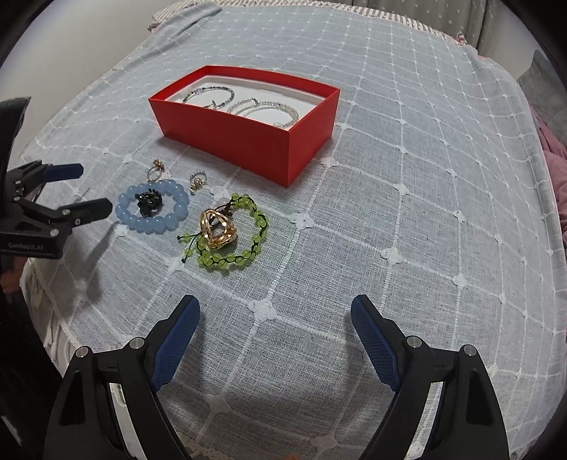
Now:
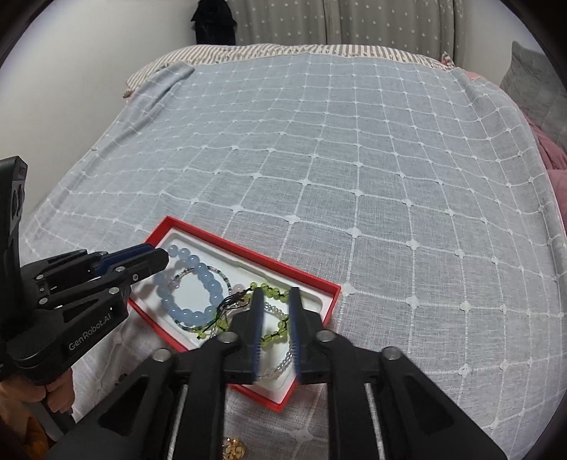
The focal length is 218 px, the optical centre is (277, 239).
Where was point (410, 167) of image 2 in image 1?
[406, 90]
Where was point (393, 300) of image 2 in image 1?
[384, 142]
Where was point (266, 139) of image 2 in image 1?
[286, 54]
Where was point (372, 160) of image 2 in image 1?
[373, 78]
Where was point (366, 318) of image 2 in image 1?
[362, 144]
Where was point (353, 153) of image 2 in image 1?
[358, 72]
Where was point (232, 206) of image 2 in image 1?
hidden
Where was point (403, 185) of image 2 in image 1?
[398, 95]
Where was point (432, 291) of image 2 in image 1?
[419, 149]
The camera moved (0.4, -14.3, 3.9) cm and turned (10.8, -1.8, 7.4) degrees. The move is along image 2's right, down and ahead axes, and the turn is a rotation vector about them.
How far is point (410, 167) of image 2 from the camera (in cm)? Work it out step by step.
In image 1: (406, 90)
Lens distortion: too large to triangulate
Depth by eye ~ 30.0 cm
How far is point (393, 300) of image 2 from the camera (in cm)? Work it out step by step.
In image 1: (384, 142)
Lens distortion: too large to triangulate
Depth by eye ~ 18.0 cm
